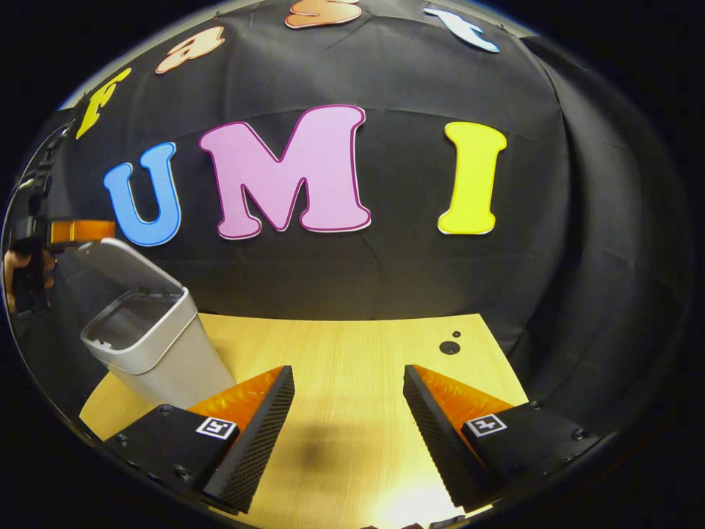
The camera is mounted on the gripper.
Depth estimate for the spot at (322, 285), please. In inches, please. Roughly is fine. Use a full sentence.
The spot at (322, 285) is at a depth of 24 in.

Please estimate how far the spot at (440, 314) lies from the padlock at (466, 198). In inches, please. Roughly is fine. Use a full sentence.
There isn't a padlock in this view.

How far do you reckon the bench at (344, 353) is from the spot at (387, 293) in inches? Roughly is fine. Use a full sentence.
distance from the bench at (344, 353) to the spot at (387, 293) is roughly 8 in

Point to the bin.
(149, 345)

